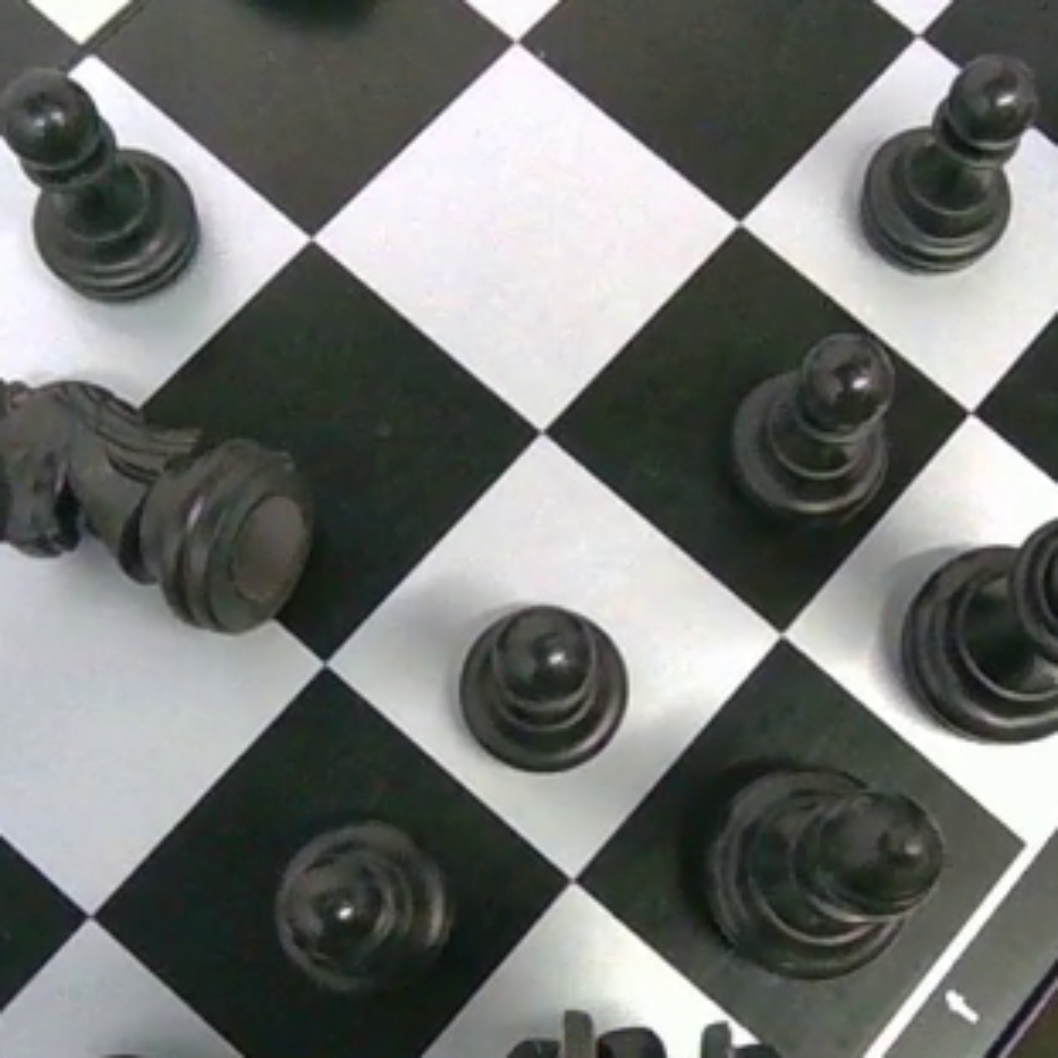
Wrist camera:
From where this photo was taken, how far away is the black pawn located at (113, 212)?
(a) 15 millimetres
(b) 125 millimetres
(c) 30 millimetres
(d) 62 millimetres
(b)
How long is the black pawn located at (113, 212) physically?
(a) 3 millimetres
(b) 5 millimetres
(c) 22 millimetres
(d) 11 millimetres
(c)
